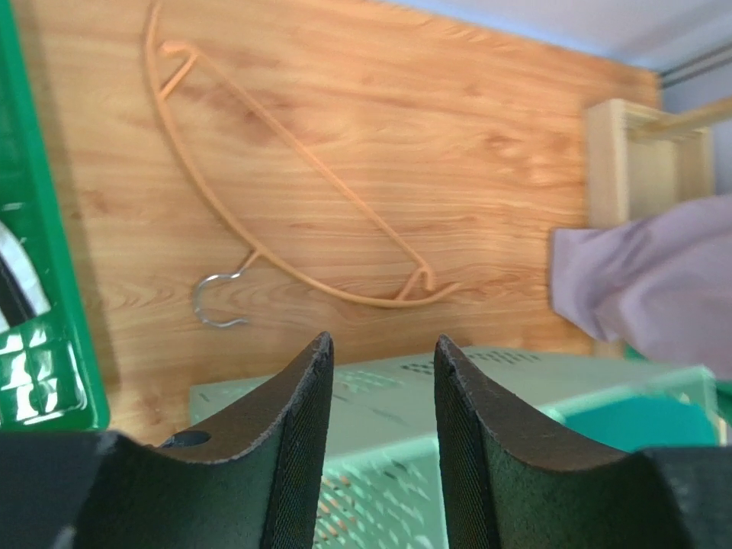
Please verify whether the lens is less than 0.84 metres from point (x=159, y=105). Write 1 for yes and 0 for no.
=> 1
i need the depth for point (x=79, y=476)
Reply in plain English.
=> In this image, the depth of point (x=79, y=476) is roughly 33 millimetres.
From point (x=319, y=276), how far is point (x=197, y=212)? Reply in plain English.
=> The Euclidean distance from point (x=319, y=276) to point (x=197, y=212) measures 132 millimetres.
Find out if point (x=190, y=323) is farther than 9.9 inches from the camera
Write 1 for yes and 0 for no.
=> 1
